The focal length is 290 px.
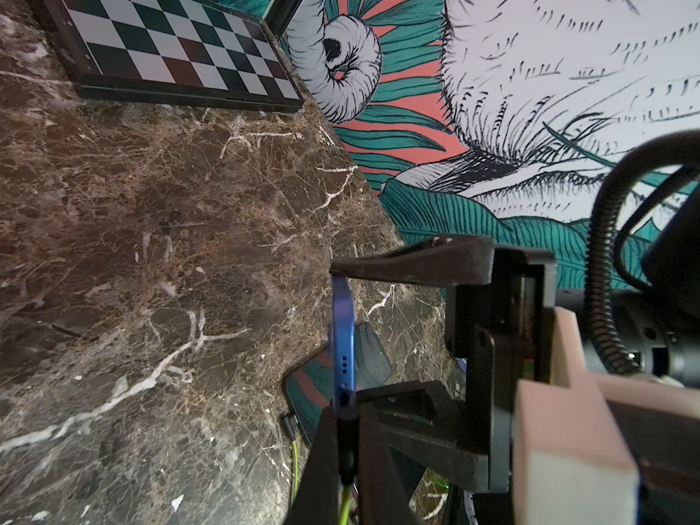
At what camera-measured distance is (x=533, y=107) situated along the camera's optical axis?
44.9cm

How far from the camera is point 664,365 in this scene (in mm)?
139

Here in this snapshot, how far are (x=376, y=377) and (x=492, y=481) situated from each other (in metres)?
0.238

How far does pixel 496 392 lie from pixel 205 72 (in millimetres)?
404

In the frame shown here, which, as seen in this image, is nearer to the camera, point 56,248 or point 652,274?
point 652,274

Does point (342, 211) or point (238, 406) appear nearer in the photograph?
point (238, 406)

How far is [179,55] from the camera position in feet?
1.043

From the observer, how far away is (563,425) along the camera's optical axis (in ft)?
0.237

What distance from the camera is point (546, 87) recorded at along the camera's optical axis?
43.3cm

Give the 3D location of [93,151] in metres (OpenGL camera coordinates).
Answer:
(-0.222, 0.090, -0.251)

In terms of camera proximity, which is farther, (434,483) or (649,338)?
(434,483)

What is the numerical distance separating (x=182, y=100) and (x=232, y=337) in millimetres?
251

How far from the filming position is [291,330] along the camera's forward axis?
0.319 meters

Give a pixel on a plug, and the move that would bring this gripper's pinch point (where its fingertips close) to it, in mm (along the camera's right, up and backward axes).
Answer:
[289,422], offset (-55, -89, -177)

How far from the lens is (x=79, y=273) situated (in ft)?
0.704

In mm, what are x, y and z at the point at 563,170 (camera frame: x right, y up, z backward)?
(336, 136, -461)

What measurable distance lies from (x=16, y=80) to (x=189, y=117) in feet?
0.441

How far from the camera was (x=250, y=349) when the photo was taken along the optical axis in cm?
28.1
